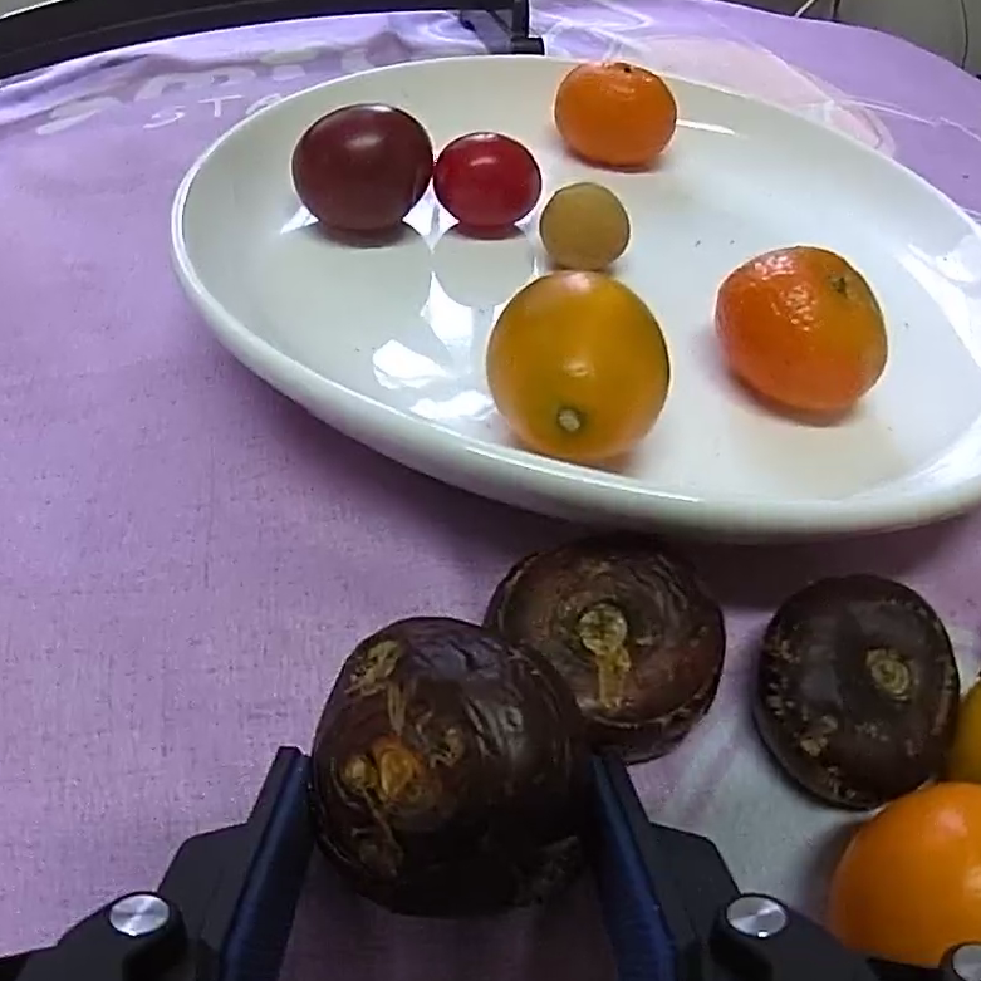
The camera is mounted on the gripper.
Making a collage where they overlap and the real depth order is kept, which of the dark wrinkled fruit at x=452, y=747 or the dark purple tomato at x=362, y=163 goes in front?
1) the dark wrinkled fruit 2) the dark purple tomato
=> 1
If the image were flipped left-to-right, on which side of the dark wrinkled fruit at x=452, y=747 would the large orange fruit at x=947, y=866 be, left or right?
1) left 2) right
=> 1
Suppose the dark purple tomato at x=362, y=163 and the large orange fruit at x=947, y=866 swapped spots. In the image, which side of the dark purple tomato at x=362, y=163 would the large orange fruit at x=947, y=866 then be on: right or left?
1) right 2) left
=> 2
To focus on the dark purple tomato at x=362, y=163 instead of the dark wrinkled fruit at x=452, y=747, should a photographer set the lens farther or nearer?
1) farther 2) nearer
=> 1
